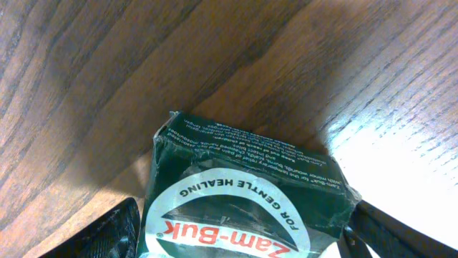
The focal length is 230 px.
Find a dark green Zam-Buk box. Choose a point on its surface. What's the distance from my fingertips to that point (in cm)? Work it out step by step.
Where the fingertips would meet: pixel (226, 213), depth: about 9.5 cm
Dark green Zam-Buk box: pixel (252, 197), depth: about 7.2 cm
Forward = object depth - fingertip depth = 7.2 - 9.5 = -2.3 cm
Right of the fingertips: about 0.8 cm
Down from the fingertips: about -1.3 cm
Total distance = sqrt(forward^2 + right^2 + down^2) = sqrt((-2.3)^2 + 0.8^2 + (-1.3)^2) = 2.8 cm
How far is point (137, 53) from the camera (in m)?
0.084
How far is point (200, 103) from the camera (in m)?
0.088
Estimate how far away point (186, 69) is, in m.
0.084
